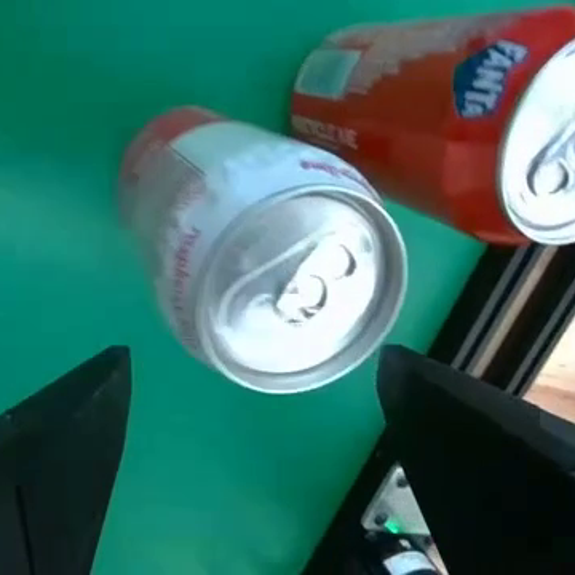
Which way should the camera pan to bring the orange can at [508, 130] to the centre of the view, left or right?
right
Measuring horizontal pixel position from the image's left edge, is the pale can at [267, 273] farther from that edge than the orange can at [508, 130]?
no
